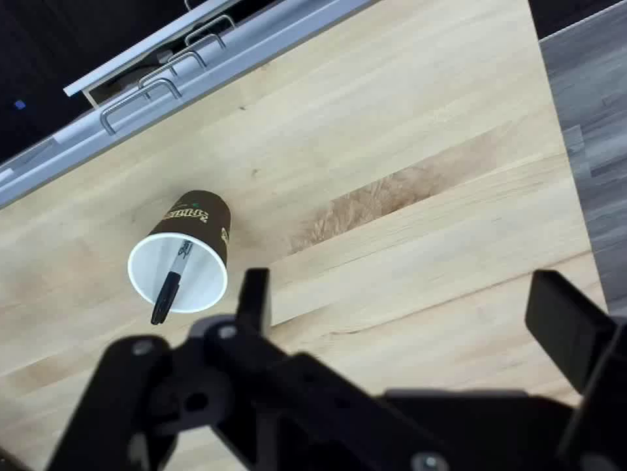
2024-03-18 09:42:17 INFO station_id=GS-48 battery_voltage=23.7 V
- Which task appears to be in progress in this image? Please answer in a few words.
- Robotic manipulation of tabletop objects
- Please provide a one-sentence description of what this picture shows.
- A wrist-mounted or hand-held camera looks past a black gripper at a wooden tabletop on which a brown paper cup lies on its side with a black-capped marker inside it.
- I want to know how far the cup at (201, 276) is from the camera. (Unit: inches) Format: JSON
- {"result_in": 18.6}
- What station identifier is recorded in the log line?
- The recorded station identifier is GS-48.
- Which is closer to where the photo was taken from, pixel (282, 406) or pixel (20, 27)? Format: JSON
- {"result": "pixel (282, 406)"}
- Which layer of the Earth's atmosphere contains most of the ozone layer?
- The stratosphere
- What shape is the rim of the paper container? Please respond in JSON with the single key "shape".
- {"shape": "round"}
